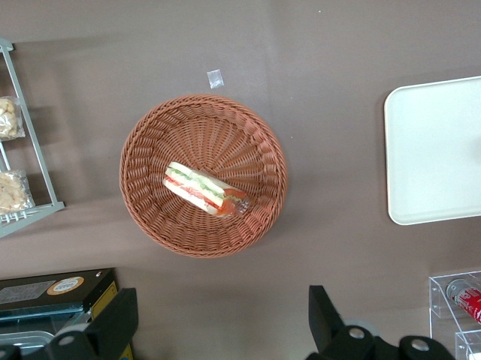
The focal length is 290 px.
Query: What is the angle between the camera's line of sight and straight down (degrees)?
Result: 11 degrees
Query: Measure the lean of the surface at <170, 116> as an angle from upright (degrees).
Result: 28 degrees
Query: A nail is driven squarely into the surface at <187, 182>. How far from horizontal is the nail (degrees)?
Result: 48 degrees
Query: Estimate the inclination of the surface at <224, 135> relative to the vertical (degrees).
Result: 89 degrees
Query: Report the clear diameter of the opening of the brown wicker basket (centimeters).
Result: 27.4 centimetres
